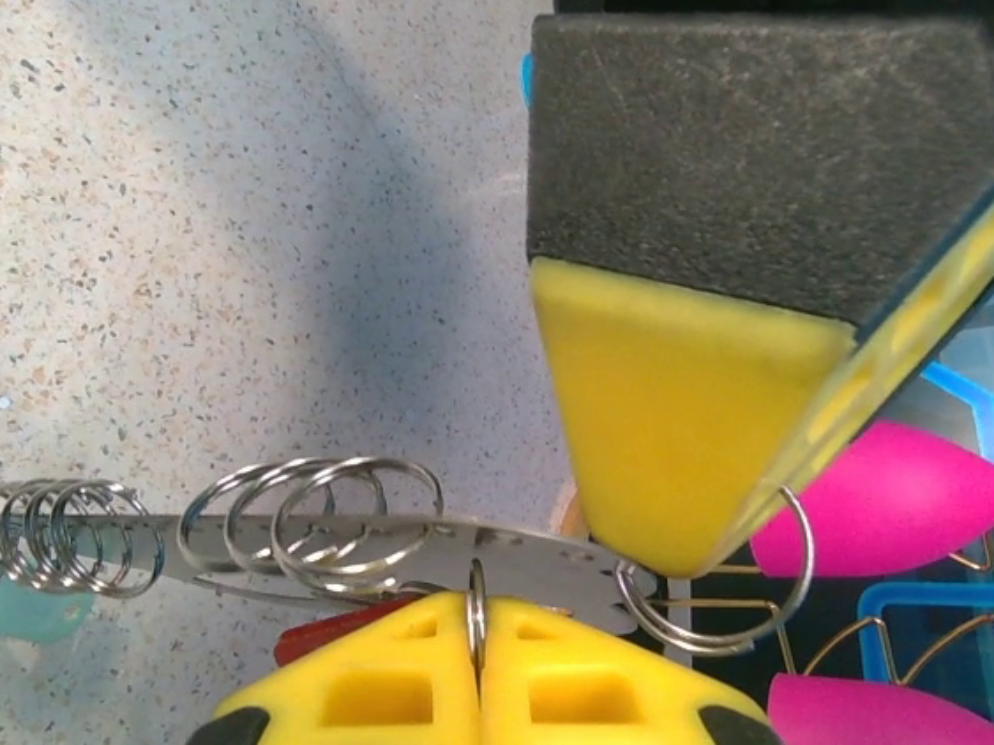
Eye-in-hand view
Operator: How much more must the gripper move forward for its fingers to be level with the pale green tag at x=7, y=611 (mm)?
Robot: 80
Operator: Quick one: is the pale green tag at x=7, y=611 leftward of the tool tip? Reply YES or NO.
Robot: YES
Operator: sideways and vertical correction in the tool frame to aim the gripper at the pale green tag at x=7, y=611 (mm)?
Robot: 138 to the left; 79 down
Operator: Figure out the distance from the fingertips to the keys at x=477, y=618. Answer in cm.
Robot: 1.2
